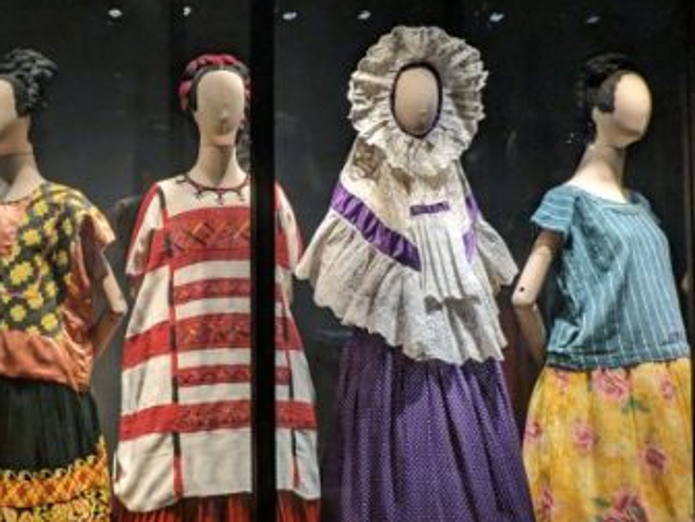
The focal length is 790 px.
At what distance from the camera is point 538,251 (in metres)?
1.89

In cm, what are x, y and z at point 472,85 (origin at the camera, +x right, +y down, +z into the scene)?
(23, -38, 185)

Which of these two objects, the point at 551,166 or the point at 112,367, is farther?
the point at 551,166

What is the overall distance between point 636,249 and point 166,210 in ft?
3.23

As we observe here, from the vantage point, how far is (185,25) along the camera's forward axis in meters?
1.64

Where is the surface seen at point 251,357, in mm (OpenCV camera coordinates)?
(-191, 177, 1493)

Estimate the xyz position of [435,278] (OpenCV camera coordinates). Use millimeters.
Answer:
(146, 31, 1747)

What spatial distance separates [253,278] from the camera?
1421mm

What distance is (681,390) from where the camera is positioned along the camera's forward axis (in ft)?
6.22

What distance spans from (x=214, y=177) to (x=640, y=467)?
1044mm

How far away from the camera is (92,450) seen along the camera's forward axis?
150 centimetres

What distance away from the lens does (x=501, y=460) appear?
178cm

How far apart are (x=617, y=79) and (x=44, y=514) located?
1.49 m

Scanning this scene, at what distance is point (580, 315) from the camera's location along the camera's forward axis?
1914mm

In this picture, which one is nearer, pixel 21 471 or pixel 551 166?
pixel 21 471

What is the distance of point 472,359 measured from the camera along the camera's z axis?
70.0 inches

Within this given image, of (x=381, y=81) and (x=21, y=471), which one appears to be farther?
(x=381, y=81)

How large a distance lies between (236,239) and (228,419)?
353mm

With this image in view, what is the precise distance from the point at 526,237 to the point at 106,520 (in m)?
1.08

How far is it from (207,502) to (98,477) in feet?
0.74

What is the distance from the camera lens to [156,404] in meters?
1.54
